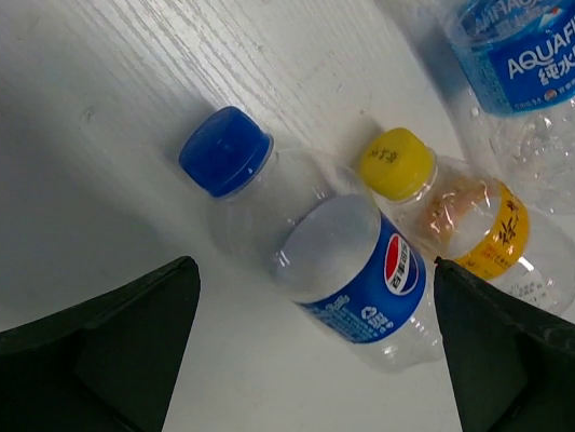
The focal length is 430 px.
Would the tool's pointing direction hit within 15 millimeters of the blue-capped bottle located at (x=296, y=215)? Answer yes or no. no
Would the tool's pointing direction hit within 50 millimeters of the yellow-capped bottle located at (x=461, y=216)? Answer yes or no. no
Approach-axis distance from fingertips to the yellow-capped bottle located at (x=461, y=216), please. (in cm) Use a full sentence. The yellow-capped bottle located at (x=461, y=216) lies ahead of the gripper tips, along the gripper axis, by 5.0 centimeters.
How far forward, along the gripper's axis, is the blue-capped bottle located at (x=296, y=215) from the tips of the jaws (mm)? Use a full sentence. Along the tool axis, the blue-capped bottle located at (x=296, y=215) sits beyond the tool tip by 53 millimeters.
